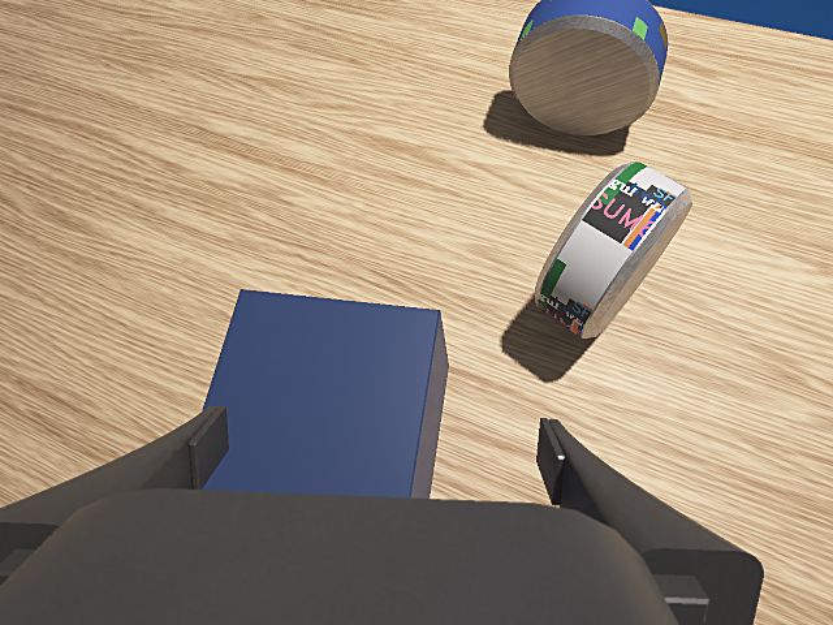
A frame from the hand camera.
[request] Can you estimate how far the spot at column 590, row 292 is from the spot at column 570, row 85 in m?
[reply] about 0.145 metres
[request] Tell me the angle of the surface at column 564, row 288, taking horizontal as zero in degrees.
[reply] about 66°
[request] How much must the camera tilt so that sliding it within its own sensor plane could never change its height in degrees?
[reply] about 25°
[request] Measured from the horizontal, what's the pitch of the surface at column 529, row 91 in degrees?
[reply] about 90°
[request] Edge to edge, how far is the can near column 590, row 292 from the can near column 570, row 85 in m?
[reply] about 0.058 metres
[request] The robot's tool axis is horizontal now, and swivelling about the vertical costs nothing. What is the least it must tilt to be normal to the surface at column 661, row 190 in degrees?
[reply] about 69°
